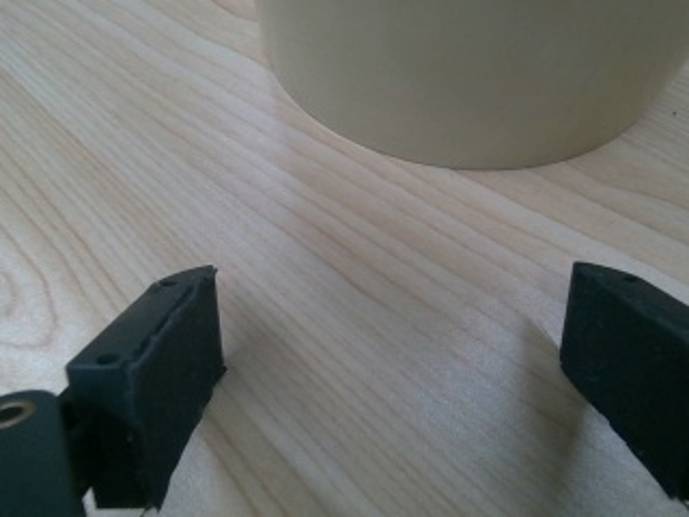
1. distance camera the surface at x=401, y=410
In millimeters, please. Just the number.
99
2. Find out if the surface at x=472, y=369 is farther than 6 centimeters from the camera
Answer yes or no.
Yes
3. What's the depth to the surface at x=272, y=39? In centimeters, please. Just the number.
13.5
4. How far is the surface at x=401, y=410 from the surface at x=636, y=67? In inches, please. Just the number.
3.7
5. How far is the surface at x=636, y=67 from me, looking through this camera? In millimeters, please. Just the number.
106
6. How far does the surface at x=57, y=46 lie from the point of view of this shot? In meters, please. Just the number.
0.159
